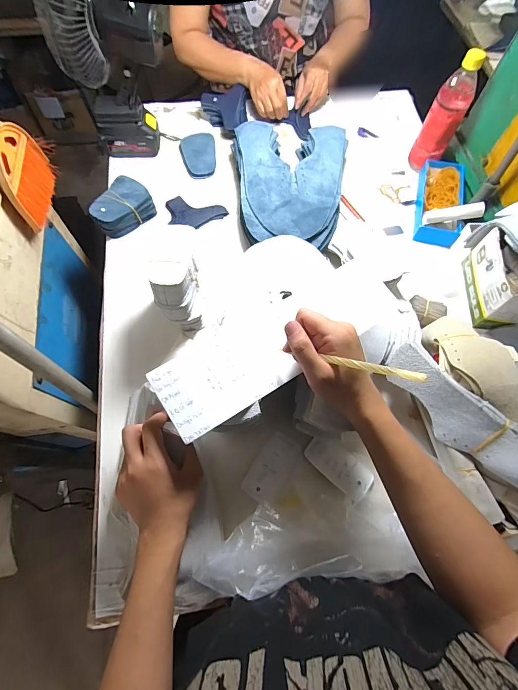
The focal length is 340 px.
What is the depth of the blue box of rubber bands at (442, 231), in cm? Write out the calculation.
Opposite edges: (444, 161), (437, 246)
True size ≈ 17.2 cm
Apparent size = √((444 - 437)² + (246 - 161)²) = 85 px
Depth = focal length · true size / apparent size = 340 · 17.2 / 85 = 68.8 cm
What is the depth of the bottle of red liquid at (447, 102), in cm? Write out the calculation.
Opposite edges: (480, 48), (415, 171)
True size ≈ 26.6 cm
Apparent size = √((480 - 415)² + (171 - 48)²) = 139 px
Depth = focal length · true size / apparent size = 340 · 26.6 / 139 = 65.1 cm
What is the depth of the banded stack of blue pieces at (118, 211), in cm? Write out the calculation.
Opposite edges: (99, 227), (146, 188)
True size ≈ 11.4 cm
Apparent size = √((146 - 99)² + (227 - 188)²) = 61 px
Depth = focal length · true size / apparent size = 340 · 11.4 / 61 = 63.5 cm
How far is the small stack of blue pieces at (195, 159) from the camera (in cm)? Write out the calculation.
Opposite edges: (198, 133), (198, 179)
True size ≈ 9.9 cm
Apparent size = 179 - 133 = 46 px
Depth = focal length · true size / apparent size = 340 · 9.9 / 46 = 73.2 cm
